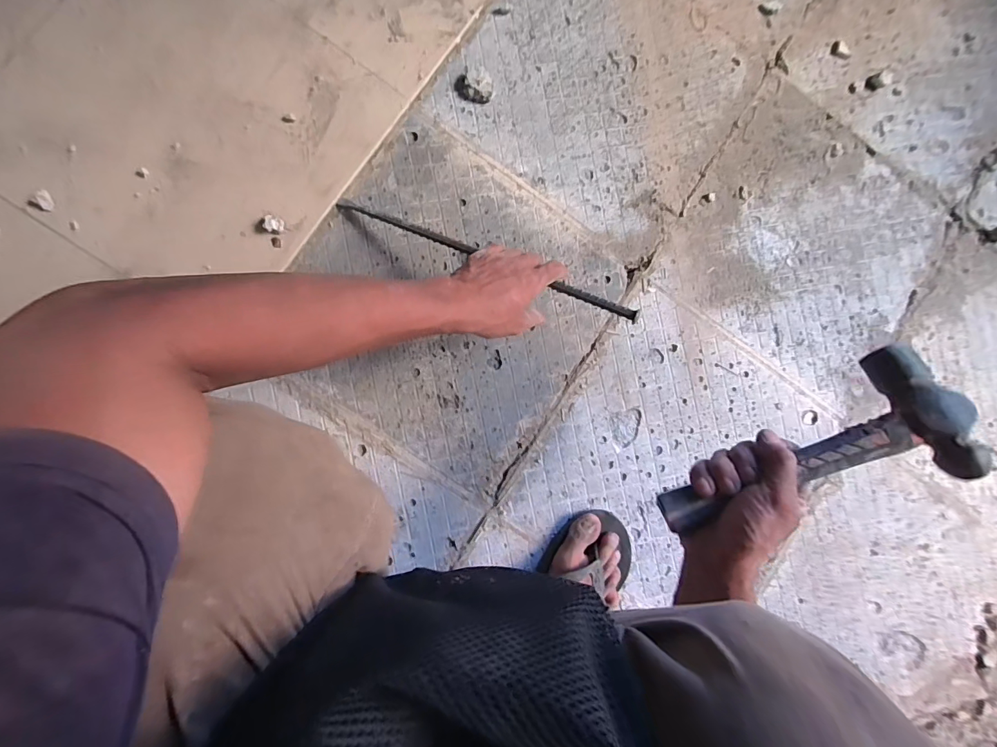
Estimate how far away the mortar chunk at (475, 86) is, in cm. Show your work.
Edge pixels: (453, 86), (493, 86)
Actual size across the line of sight: about 5.5 cm
Apparent size = 493 - 453 = 40 px
Focal length: about 430 px
Distance from the camera = focal length * actual size / apparent size = 430 * 5.5 / 40 = 59.1 cm
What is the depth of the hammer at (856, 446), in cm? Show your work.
Edge pixels: (658, 509), (987, 446)
Actual size across the line of sight: about 28.5 cm
Apparent size = sqrt((987 - 658)^2 + (509 - 446)^2) = 335 px
Distance from the camera = focal length * actual size / apparent size = 430 * 28.5 / 335 = 36.6 cm
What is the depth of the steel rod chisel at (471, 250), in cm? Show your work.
Edge pixels: (338, 202), (637, 316)
Actual size across the line of sight: about 37.6 cm
Apparent size = sqrt((637 - 338)^2 + (316 - 202)^2) = 320 px
Distance from the camera = focal length * actual size / apparent size = 430 * 37.6 / 320 = 50.5 cm
